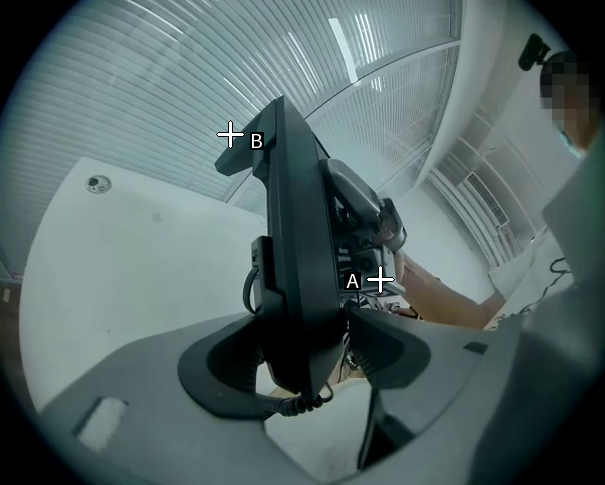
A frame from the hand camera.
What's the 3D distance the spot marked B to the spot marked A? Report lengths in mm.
541 mm
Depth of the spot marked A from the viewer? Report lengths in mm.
145 mm
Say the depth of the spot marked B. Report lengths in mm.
360 mm
